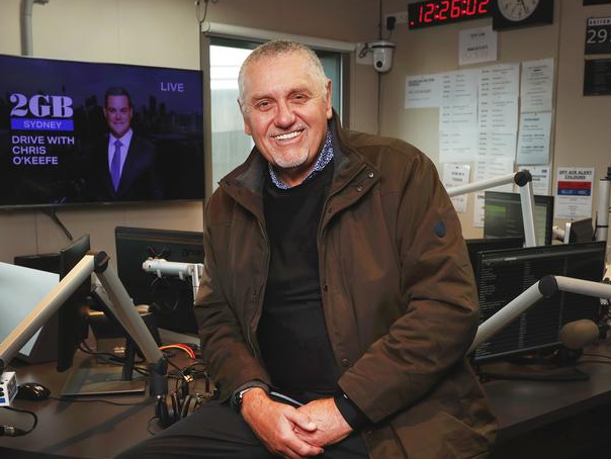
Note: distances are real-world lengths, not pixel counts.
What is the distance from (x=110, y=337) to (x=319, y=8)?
334 cm

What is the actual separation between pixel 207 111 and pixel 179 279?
230 cm

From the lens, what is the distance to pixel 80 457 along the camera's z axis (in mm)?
1430

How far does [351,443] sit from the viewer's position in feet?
4.81

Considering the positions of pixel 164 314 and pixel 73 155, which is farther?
pixel 73 155

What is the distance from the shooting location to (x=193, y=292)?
2.11m

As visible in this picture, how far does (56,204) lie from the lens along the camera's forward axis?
364 centimetres

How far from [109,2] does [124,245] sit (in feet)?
6.64

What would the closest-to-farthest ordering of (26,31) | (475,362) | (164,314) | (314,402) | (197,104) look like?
(314,402)
(475,362)
(164,314)
(26,31)
(197,104)

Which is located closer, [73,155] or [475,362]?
[475,362]

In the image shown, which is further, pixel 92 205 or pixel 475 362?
pixel 92 205

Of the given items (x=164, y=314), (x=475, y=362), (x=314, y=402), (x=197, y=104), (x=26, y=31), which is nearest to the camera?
(x=314, y=402)

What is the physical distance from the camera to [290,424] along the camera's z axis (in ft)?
4.80

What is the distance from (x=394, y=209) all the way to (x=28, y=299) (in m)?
1.20

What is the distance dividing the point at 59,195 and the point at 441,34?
114 inches

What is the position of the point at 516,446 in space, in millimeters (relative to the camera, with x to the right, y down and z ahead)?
(747, 769, 2410)

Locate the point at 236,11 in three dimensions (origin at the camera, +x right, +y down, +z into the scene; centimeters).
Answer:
(-45, -142, 445)

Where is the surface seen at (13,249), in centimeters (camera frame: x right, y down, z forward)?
(-154, 10, 360)

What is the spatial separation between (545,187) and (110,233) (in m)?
2.71

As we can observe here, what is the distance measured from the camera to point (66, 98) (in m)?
3.62

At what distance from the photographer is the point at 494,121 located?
4.62 metres

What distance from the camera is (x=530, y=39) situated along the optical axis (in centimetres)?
440

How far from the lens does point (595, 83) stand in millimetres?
4071
